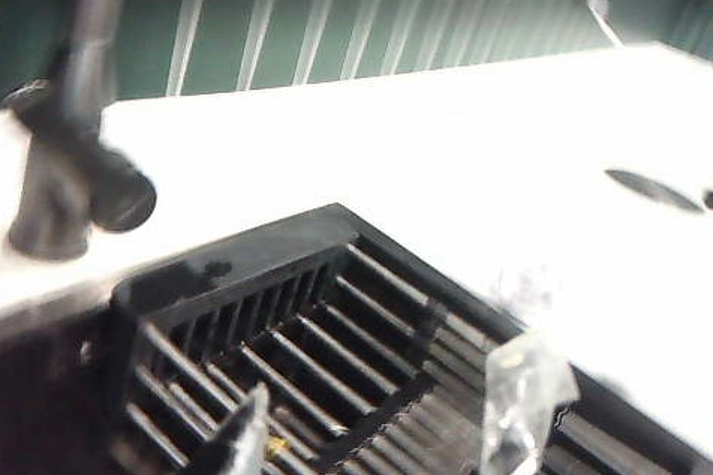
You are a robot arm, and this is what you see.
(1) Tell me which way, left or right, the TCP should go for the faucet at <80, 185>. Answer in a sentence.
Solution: It's left for the faucet at <80, 185>.
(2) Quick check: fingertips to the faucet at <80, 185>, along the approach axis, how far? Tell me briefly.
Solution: Close to 9.4 in.
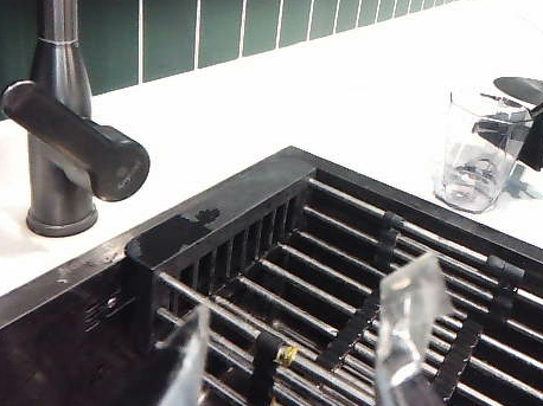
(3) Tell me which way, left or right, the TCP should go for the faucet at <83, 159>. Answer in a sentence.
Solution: It's left for the faucet at <83, 159>.
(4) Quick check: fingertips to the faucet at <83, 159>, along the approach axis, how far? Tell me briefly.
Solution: Close to 8.0 in.
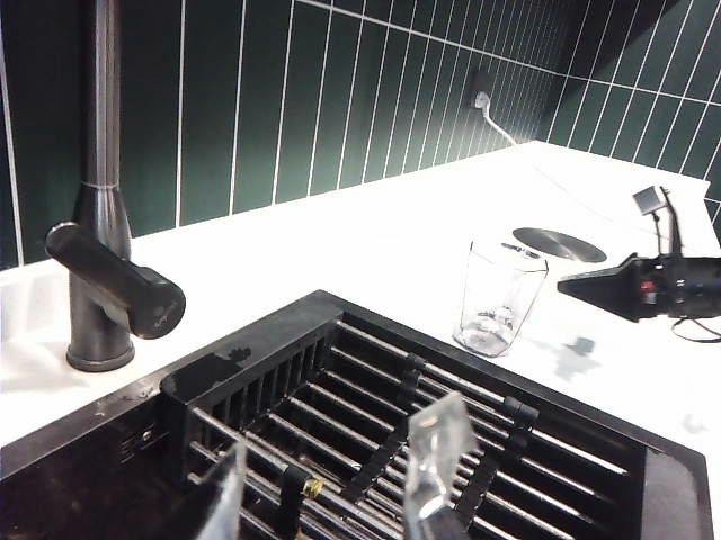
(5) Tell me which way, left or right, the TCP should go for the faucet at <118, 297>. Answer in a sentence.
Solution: It's left for the faucet at <118, 297>.
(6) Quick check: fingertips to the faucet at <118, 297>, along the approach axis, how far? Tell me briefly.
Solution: Close to 8.0 in.
